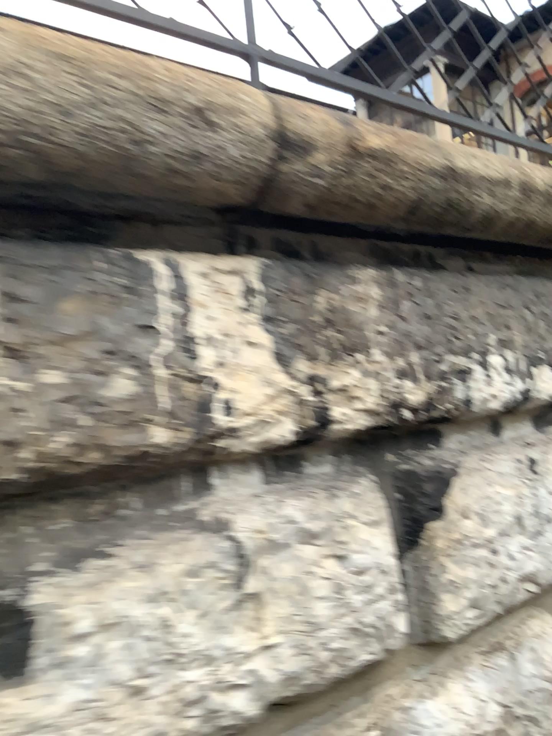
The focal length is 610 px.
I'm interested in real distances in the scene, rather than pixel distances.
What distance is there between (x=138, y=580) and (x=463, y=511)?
2.46ft

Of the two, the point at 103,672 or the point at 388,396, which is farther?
the point at 388,396

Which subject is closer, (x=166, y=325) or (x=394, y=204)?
(x=166, y=325)

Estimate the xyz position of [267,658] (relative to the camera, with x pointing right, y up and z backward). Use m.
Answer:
(-0.01, -0.46, -0.94)

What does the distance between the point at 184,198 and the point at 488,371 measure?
2.76ft

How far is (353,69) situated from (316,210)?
48cm

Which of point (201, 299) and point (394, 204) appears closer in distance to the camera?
point (201, 299)

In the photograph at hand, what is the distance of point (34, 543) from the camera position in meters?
0.83

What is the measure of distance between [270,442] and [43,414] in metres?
0.39

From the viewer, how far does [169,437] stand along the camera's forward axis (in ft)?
3.00

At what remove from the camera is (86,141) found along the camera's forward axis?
78cm

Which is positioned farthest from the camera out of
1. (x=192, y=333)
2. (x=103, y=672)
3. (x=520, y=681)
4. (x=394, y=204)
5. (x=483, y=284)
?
(x=483, y=284)

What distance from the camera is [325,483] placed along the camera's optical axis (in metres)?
1.12

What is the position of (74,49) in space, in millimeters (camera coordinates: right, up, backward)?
(-251, 391, -771)

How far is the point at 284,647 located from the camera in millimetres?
968

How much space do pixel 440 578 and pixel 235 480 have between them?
0.51m

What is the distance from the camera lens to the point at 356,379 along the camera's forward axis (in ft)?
3.77

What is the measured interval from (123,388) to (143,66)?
17.4 inches

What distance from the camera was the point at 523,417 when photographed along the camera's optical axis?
161cm

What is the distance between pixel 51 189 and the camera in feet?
2.84

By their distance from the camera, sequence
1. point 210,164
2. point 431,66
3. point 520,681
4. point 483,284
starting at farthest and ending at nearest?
1. point 431,66
2. point 483,284
3. point 520,681
4. point 210,164

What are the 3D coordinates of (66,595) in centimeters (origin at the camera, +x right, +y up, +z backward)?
(-27, -30, -79)

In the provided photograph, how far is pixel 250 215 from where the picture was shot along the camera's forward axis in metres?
1.16
